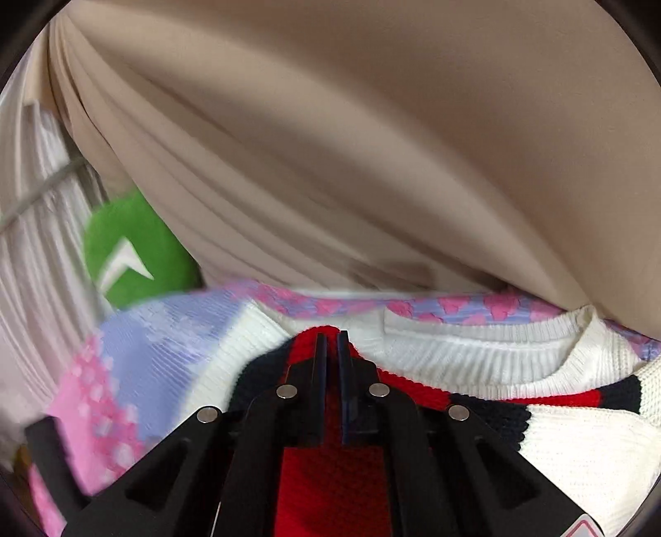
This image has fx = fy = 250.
The photo places the surface at (294, 435) at a depth of 6.4 cm.
The photo places the surface at (411, 167) at a depth of 12.0 cm.
Between the surface at (229, 417) and the surface at (128, 381), the lens is nearest to the surface at (229, 417).
In the depth comparison of the surface at (232, 306) and the surface at (490, 351), the closer one is the surface at (490, 351).
The distance from the camera to the surface at (469, 110) is 8.1 cm.
The Euclidean distance from the surface at (490, 351) to the surface at (128, 381) measures 42.8 cm.
